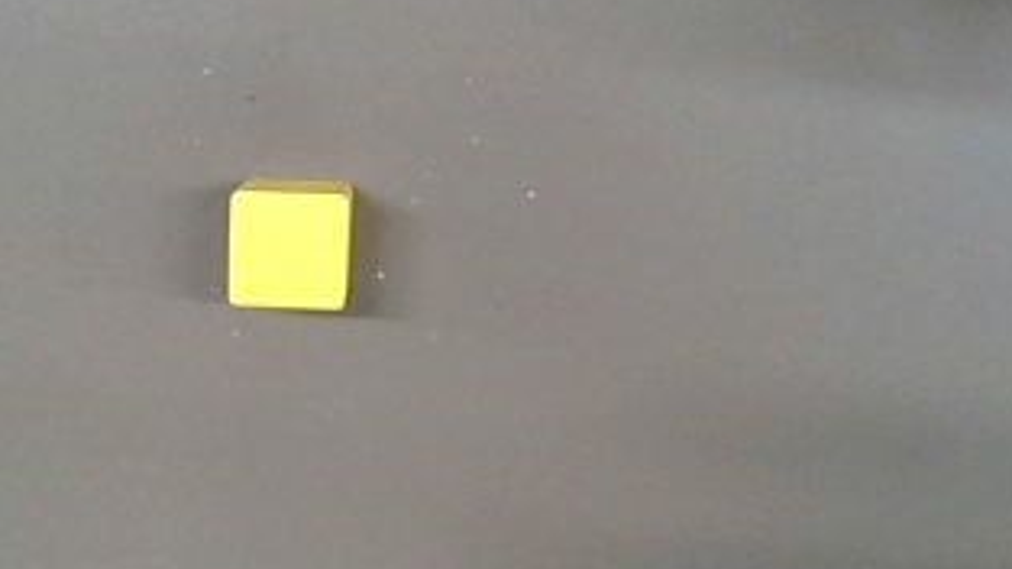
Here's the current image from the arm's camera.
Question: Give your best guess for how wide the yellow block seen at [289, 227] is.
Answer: 2.0 in

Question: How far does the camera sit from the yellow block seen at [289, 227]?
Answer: 20.6 in

